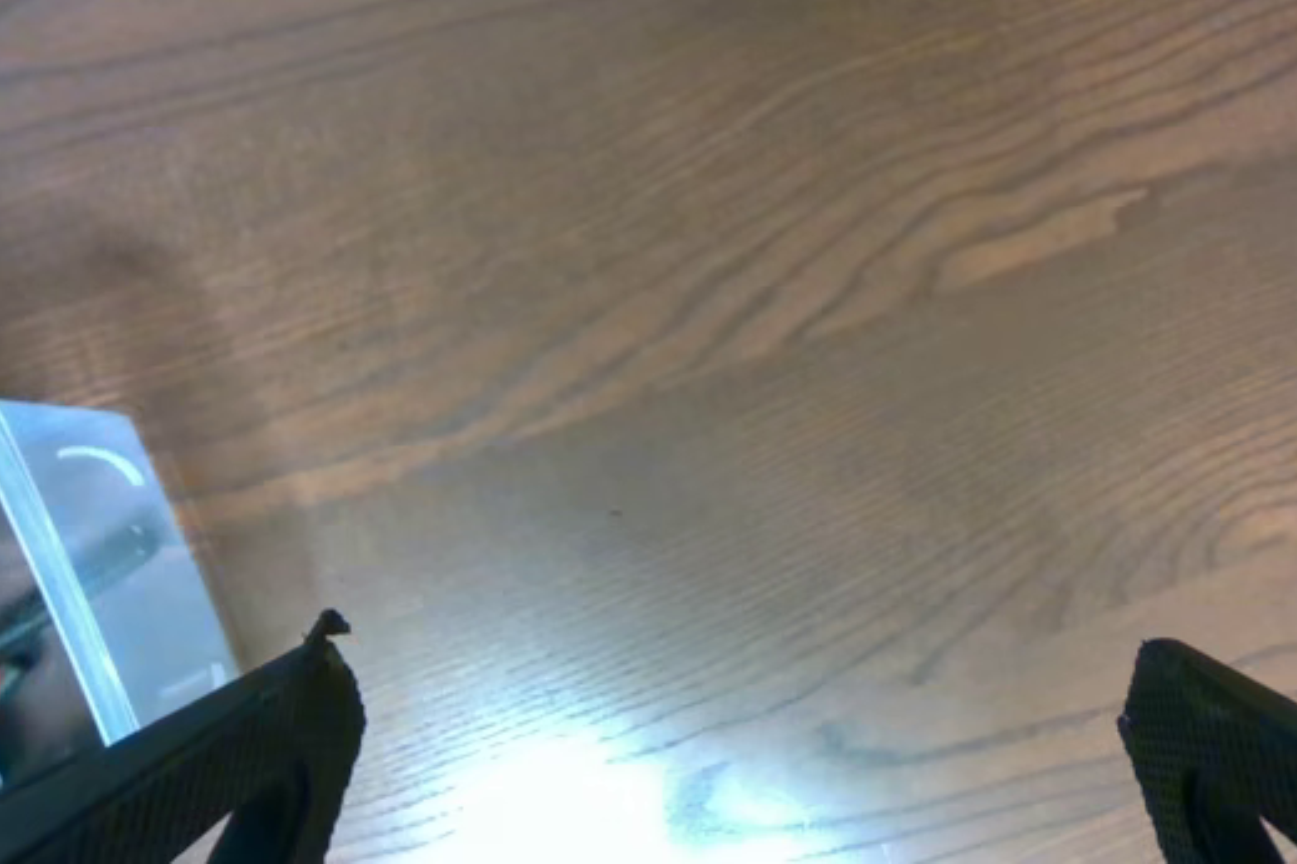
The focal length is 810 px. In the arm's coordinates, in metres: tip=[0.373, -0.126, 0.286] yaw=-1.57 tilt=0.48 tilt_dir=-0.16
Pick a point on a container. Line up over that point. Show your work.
Container: pixel (85, 641)
Spot straight below the gripper: (684, 513)
Offset right in the picture: about -0.212 m
Offset up in the picture: about -0.038 m
Picture right, in the arm's axes = (cos(yaw), sin(yaw)) = (cos(-1.57), sin(-1.57)) = (0.001, -1.000)
Picture up, in the arm's axes = (-sin(yaw), cos(yaw)) = (1.000, 0.001)
Move = offset right * picture right + offset up * picture up = -0.212 * (0.001, -1.000) + (-0.038) * (1.000, 0.001) = (-0.038, 0.212) m
Target = tip + move = (0.373, -0.126) + (-0.038, 0.212) = (0.335, 0.086) m
Length of the move = sqrt((-0.038)^2 + 0.212^2) = 0.215 m
Already lined up (within 0.02 m)? 0.215 >= 0.02, so no
